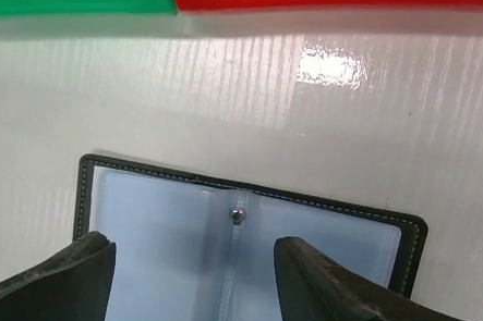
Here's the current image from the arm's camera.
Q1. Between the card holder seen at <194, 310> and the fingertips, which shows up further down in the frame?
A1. The card holder seen at <194, 310>

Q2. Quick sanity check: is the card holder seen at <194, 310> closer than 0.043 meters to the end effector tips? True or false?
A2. False

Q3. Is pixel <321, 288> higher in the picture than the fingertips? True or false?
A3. False

